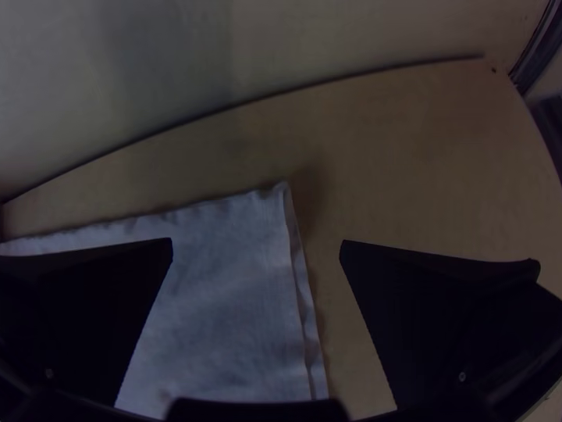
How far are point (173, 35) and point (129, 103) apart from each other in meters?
0.084

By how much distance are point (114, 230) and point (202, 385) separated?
0.506 feet

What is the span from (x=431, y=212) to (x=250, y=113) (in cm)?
17.0

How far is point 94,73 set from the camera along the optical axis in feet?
0.504

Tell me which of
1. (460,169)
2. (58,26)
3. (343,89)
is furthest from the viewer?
(343,89)

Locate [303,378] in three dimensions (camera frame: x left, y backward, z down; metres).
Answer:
(-0.019, -0.167, 0.122)

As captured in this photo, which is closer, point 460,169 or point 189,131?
point 460,169

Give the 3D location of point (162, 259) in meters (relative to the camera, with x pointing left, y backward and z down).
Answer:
(0.045, -0.096, 0.020)

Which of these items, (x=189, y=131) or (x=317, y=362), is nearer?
(x=317, y=362)

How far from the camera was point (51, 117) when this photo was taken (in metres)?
0.176

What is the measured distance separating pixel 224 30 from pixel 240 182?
11.7 centimetres

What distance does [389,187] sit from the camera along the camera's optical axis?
0.626ft

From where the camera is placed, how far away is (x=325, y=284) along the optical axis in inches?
7.18

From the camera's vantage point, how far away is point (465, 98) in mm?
198

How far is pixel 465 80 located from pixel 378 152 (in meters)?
0.141

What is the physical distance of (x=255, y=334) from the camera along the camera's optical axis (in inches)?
7.03

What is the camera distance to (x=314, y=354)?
171 millimetres

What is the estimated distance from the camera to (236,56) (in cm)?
18.5

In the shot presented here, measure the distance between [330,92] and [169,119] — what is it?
0.505ft

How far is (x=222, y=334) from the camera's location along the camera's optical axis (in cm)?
18.0

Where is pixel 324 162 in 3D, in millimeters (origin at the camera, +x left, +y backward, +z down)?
(-33, -202, -37)

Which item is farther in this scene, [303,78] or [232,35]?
[303,78]

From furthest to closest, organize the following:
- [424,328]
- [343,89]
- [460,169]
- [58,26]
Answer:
[343,89]
[460,169]
[58,26]
[424,328]
